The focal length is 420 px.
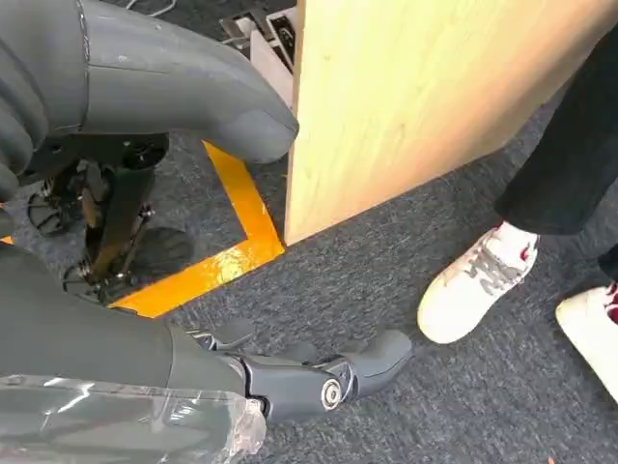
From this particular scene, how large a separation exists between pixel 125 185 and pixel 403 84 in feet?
1.224

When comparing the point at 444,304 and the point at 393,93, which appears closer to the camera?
the point at 393,93

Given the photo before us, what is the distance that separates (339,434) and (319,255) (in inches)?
12.95

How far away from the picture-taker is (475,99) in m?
0.682

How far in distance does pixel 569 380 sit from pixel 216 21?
1.142 m

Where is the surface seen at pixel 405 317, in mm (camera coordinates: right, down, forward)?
(187, 167, 820)

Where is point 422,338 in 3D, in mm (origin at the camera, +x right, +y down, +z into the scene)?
(218, 206, 808)

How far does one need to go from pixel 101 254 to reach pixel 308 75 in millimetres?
424

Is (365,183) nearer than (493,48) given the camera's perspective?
No

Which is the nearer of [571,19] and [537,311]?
[571,19]

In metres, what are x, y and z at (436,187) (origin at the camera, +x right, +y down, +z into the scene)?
(0.287, -0.101, 0.945)

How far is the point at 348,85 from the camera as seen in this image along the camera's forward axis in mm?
483

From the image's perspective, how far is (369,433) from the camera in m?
0.727

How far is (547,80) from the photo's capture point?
2.487ft

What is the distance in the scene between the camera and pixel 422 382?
0.775 metres

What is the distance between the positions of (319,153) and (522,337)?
581 mm

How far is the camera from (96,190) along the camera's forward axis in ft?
1.746

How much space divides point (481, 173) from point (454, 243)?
0.653ft

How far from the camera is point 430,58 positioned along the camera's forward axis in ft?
1.690

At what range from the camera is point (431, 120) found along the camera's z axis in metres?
0.672

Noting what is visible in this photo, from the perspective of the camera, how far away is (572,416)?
31.12 inches
